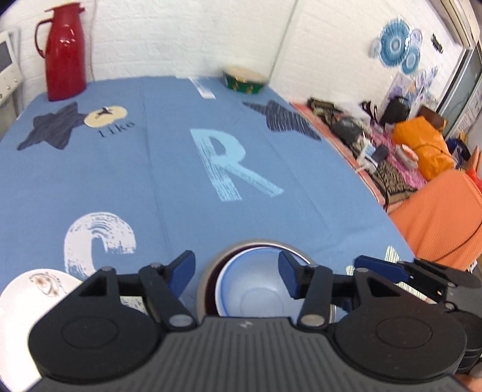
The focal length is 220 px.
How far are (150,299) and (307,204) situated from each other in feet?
1.10

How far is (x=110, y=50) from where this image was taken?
48.3cm

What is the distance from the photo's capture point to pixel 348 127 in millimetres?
800

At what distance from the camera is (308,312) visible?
6.3 cm

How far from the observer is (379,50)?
0.82 meters

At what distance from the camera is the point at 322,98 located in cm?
97.3

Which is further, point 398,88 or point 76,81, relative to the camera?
point 398,88

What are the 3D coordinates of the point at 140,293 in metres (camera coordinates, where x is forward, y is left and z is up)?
(0.086, 0.048, -0.041)

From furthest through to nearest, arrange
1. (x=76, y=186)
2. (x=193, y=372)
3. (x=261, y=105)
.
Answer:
(x=261, y=105) → (x=76, y=186) → (x=193, y=372)

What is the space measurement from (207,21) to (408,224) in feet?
3.28

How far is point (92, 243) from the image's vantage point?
226 millimetres

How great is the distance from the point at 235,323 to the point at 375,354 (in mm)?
39

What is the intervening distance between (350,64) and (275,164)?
83.5 centimetres

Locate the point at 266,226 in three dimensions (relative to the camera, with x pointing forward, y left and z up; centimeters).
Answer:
(32.0, -2.5, -3.8)

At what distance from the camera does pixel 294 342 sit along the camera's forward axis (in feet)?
0.16

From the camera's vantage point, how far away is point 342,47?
0.77 metres

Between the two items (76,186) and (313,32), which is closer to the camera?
(76,186)

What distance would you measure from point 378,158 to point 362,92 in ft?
1.84

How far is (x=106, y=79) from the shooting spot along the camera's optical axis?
1.796ft

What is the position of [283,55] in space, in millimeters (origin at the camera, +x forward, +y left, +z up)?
(733, -135, 558)

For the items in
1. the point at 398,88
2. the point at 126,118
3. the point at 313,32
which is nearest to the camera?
the point at 126,118

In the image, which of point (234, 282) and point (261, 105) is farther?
point (261, 105)

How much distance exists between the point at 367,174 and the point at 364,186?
258 millimetres
